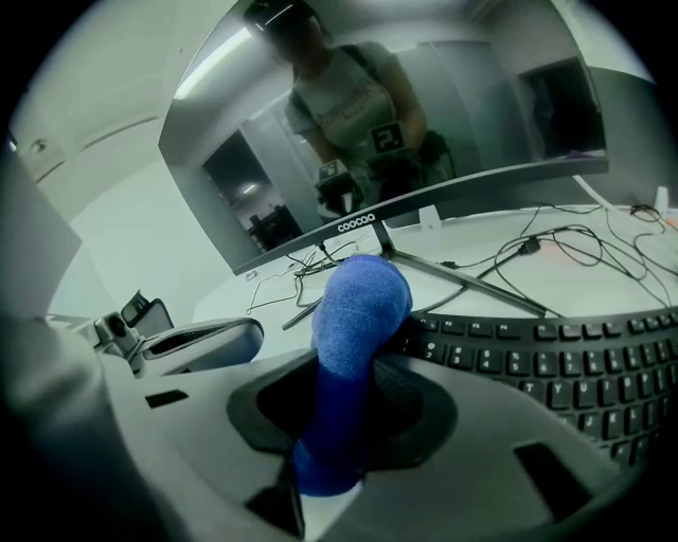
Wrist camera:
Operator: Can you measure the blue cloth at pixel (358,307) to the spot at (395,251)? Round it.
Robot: Approximately 0.17 m
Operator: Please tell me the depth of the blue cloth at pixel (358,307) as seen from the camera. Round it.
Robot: Approximately 0.09 m
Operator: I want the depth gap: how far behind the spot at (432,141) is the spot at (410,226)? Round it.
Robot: Approximately 0.25 m
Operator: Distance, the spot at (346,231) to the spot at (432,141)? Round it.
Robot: Approximately 0.13 m
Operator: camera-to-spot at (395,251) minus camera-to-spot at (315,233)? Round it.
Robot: Approximately 0.04 m
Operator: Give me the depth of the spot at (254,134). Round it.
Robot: Approximately 0.15 m
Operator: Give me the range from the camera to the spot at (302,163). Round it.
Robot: Approximately 0.16 m
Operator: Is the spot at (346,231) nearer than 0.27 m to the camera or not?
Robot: Yes
